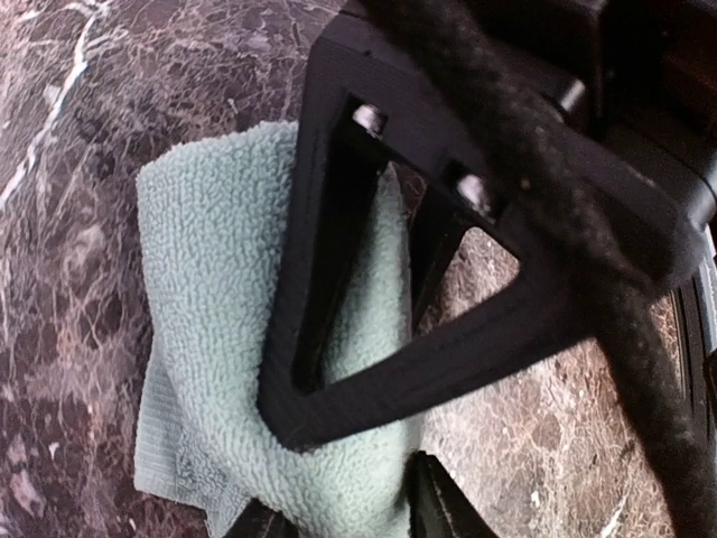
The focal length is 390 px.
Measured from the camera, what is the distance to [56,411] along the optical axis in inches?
3.71

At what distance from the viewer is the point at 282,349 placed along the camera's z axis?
0.072 metres

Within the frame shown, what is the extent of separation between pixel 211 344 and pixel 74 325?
70 mm

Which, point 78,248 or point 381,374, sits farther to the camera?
point 78,248

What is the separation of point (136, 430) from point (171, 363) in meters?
0.050

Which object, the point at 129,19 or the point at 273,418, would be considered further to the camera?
the point at 129,19

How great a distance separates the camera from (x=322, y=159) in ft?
0.202

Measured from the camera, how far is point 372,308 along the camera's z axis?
0.272ft

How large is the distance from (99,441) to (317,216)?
102 millimetres

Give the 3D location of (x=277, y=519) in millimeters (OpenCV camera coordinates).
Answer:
(-14, 50, 65)

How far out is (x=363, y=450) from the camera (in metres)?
0.071

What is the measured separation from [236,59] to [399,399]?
15.2 cm

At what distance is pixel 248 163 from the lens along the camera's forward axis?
7.5 cm

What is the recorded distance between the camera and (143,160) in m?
0.123

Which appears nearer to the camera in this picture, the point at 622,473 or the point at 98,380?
the point at 98,380

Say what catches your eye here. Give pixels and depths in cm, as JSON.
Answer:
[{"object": "pale mint-green towel", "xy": [214, 325], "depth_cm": 7.3}]

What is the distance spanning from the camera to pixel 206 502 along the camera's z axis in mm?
95

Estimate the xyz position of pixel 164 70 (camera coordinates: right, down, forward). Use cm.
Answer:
(-7.8, -8.4, 13.4)
